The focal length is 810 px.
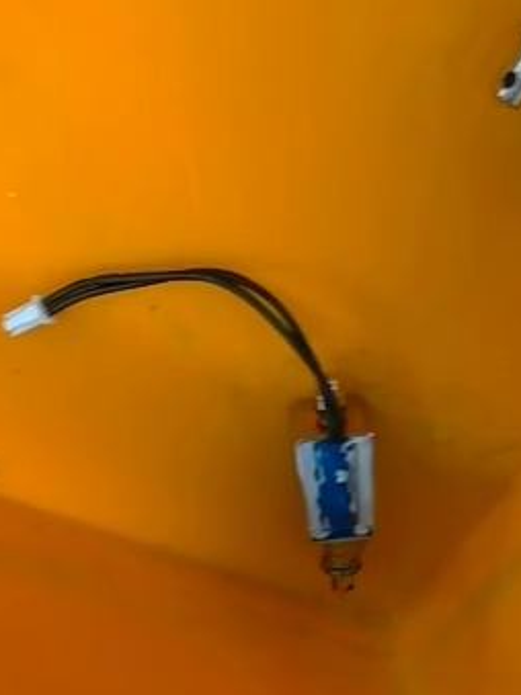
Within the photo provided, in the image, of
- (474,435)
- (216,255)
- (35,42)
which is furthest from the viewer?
(474,435)

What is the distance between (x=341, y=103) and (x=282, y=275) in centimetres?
3.3

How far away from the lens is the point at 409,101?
13.6cm

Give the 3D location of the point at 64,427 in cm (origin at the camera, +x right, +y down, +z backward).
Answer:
(-4.2, 1.7, -17.1)

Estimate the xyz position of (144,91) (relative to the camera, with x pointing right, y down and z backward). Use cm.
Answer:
(-1.9, -4.2, -13.4)

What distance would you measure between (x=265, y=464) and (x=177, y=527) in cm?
2.8

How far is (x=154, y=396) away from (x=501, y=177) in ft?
0.261

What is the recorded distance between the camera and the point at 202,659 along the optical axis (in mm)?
174

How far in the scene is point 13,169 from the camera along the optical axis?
0.141m

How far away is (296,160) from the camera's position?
14.1cm

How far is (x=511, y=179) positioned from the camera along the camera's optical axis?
0.143m

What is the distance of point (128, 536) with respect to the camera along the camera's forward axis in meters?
0.188

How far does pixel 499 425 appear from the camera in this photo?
17.2cm

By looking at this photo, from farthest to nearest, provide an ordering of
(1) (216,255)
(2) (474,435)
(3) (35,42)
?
(2) (474,435)
(1) (216,255)
(3) (35,42)

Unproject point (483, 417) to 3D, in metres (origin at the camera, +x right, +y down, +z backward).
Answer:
(0.047, 0.015, -0.171)

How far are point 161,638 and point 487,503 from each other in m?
0.080

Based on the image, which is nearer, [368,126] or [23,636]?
[368,126]

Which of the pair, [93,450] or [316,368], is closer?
[316,368]

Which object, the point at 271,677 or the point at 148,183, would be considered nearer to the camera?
the point at 148,183

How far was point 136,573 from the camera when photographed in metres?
0.185

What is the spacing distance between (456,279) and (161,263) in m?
0.056

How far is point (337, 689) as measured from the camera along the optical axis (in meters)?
0.184

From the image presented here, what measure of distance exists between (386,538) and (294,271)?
0.074 metres
